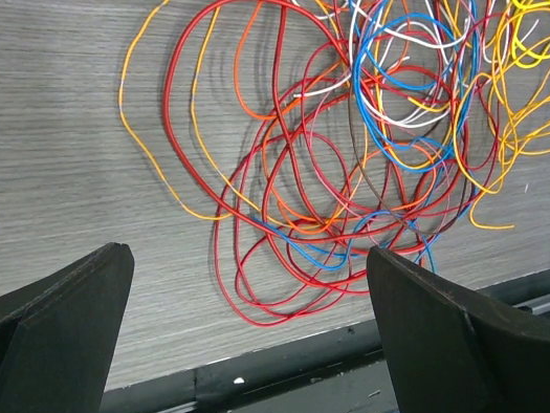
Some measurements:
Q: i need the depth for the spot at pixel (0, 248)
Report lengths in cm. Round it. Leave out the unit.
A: 21
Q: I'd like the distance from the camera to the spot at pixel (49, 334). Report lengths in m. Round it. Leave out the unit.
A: 0.09
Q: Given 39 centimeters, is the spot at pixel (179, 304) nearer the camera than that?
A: yes
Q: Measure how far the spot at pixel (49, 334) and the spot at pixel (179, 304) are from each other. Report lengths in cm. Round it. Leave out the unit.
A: 18
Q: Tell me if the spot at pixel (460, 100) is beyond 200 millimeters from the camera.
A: yes
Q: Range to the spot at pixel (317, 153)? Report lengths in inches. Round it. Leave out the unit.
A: 11
